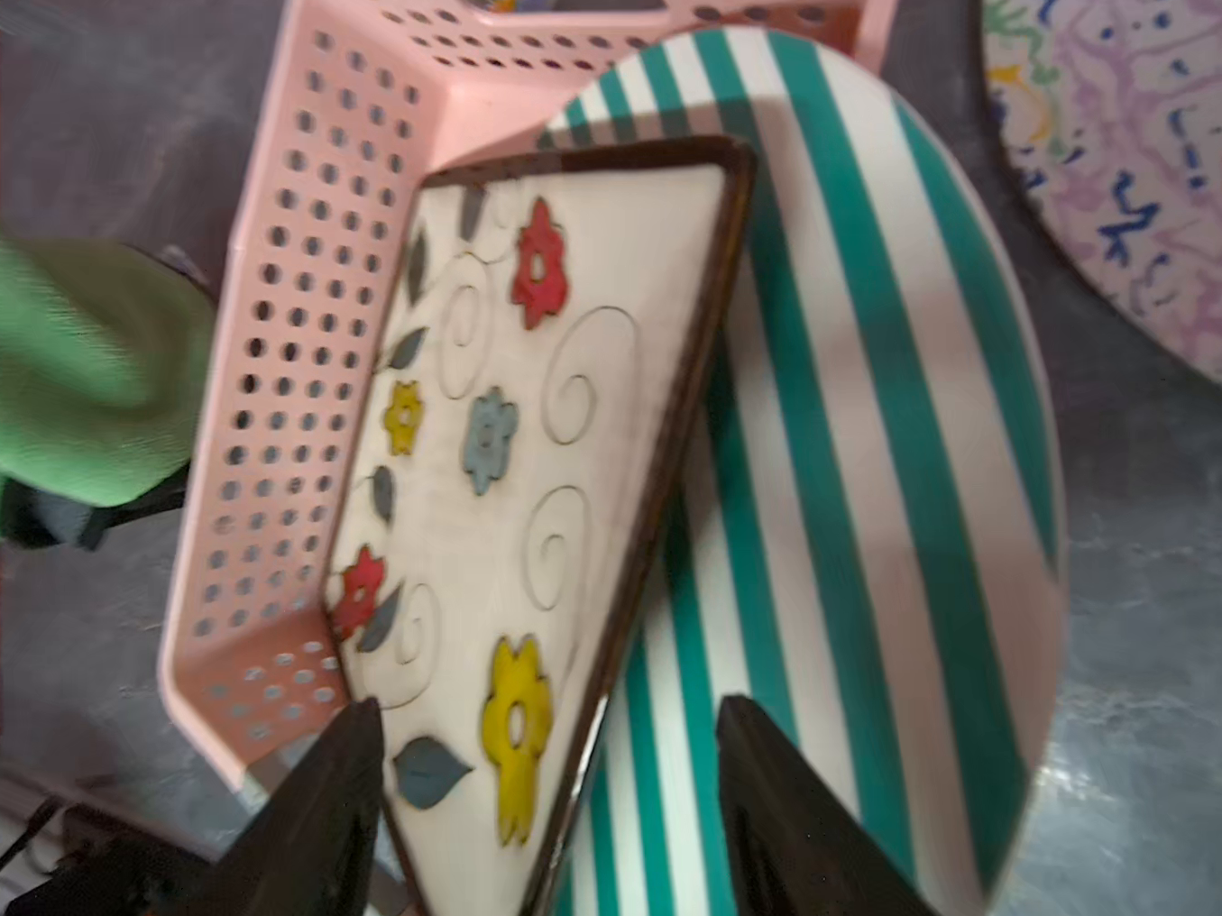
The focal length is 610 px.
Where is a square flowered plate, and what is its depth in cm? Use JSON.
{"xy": [572, 258], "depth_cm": 17.9}
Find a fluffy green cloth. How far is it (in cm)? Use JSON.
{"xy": [42, 341], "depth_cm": 25.3}
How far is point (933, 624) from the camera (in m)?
0.094
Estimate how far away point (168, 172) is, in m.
0.436
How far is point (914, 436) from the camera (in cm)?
10.1
